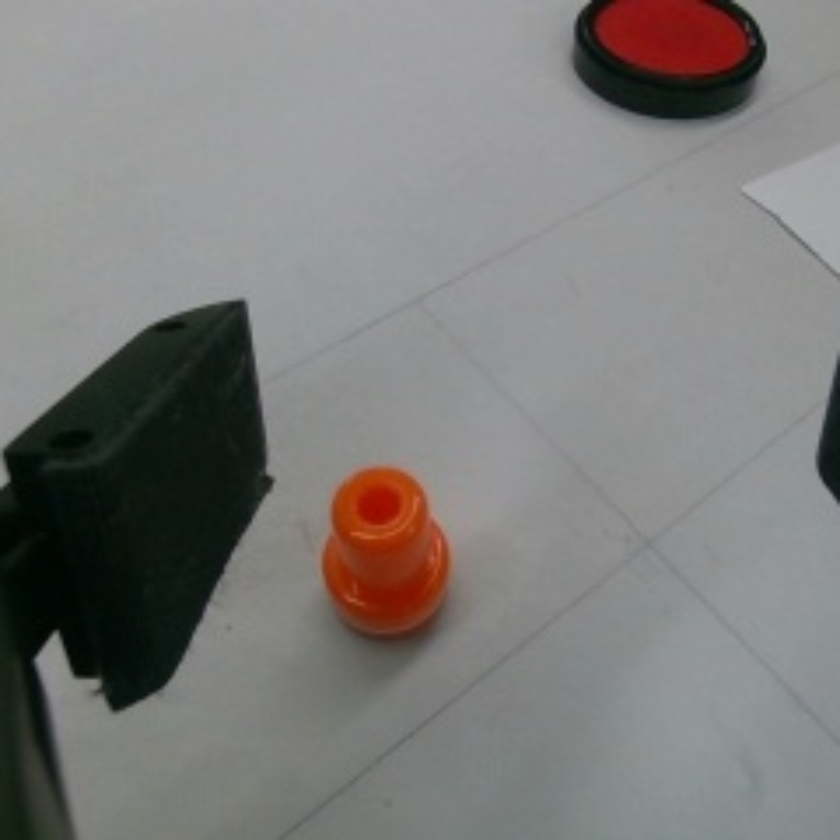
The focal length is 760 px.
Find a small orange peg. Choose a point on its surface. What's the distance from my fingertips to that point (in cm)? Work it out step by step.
Where the fingertips would meet: at (527, 387), depth: about 10.8 cm
Small orange peg: at (386, 554), depth: about 13.7 cm
Forward = object depth - fingertip depth = 13.7 - 10.8 = 2.9 cm
Right of the fingertips: about -2.4 cm
Down from the fingertips: about 2.9 cm
Straight-line distance = sqrt(forward^2 + right^2 + down^2) = sqrt(2.9^2 + (-2.4)^2 + 2.9^2) = 4.8 cm
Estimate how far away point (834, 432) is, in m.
0.10
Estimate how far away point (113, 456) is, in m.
0.07
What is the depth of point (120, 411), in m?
0.08
